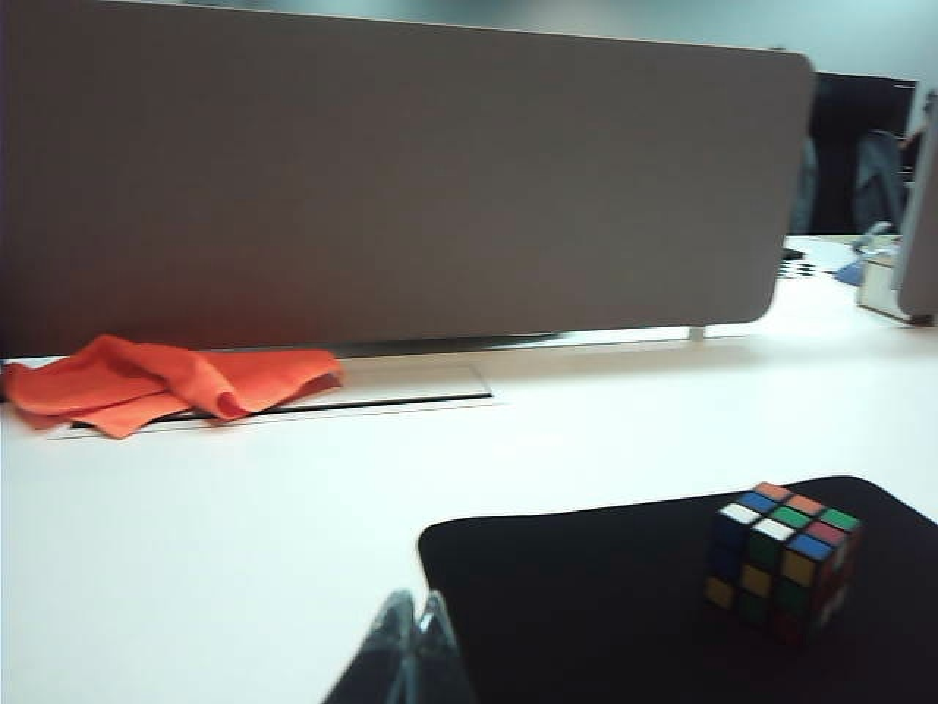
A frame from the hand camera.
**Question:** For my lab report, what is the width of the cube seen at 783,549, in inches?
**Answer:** Approximately 3.1 inches.

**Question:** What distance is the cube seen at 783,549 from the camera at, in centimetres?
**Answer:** Approximately 34.5 centimetres.

